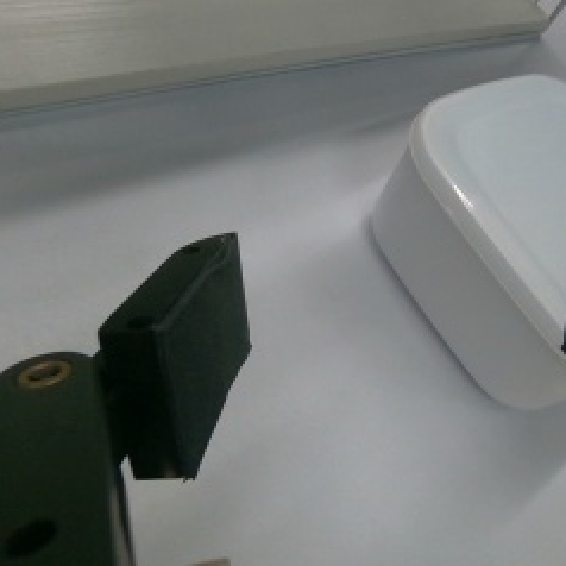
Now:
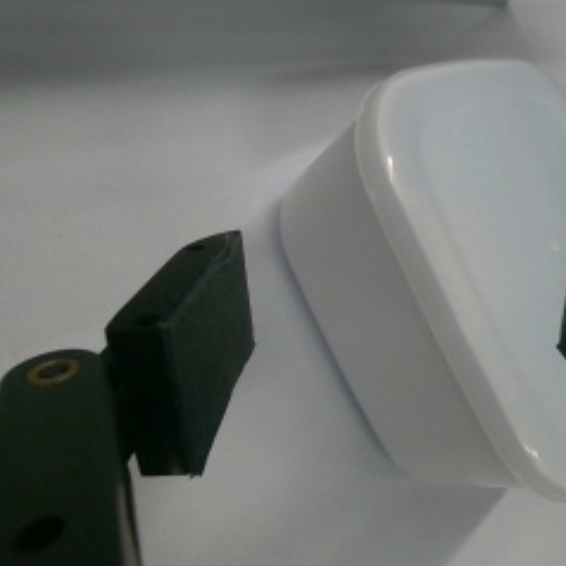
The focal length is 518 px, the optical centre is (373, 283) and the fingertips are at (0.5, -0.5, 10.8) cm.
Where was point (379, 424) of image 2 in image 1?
[473, 369]
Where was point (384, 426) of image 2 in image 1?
[477, 370]
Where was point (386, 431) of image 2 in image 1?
[480, 373]
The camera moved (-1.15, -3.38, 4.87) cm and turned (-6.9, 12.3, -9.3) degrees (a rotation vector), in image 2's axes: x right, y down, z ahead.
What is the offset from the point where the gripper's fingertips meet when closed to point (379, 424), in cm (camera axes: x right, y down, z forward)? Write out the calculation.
In image 1: (473, 369)
Lens distortion: small
With the camera's turn undone = (473, 369) rotated by (6.9, -12.3, 9.3) degrees = (351, 311)
Shift in y = 311 - 424 = -113 px
Pixels from centre = 311 - 283 = 28 px
Depth = (focal length * move down - pixels from centre * move ahead) / shift = (518 * (-3.38) - 28 * 4.87) / (-113) = (-1750.84 - 136.36) / (-113) = -1887.2 / (-113) = 16.7 cm
Right of the camera = (x - centre x) * depth / focal length = (379 - 373) * 16.7 / 518 = 0.2 cm
Down from the camera = (y - centre y) * depth / focal length = (424 - 283) * 16.7 / 518 = 4.5 cm
From the fingertips = (right, down, depth) - fingertips = (0.2, 4.5, 16.7) - (0.5, -0.5, 10.8) = (-0.3, 5.0, 5.9) cm
Between the fingers? no
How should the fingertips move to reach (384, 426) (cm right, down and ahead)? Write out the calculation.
In image 1: (477, 370)
Lens distortion: small
With the camera's turn undone = (477, 370) rotated by (6.9, -12.3, 9.3) degrees = (354, 312)
Shift in y = 312 - 426 = -114 px
Pixels from centre = 312 - 283 = 29 px
Depth = (focal length * move down - pixels from centre * move ahead) / shift = (518 * (-3.38) - 29 * 4.87) / (-114) = (-1750.84 - 141.23) / (-114) = -1892.07 / (-114) = 16.6 cm
Right of the camera = (x - centre x) * depth / focal length = (384 - 373) * 16.6 / 518 = 0.4 cm
Down from the camera = (y - centre y) * depth / focal length = (426 - 283) * 16.6 / 518 = 4.6 cm
From the fingertips = (right, down, depth) - fingertips = (0.4, 4.6, 16.6) - (0.5, -0.5, 10.8) = (-0.1, 5.1, 5.8) cm
Between the fingers? no
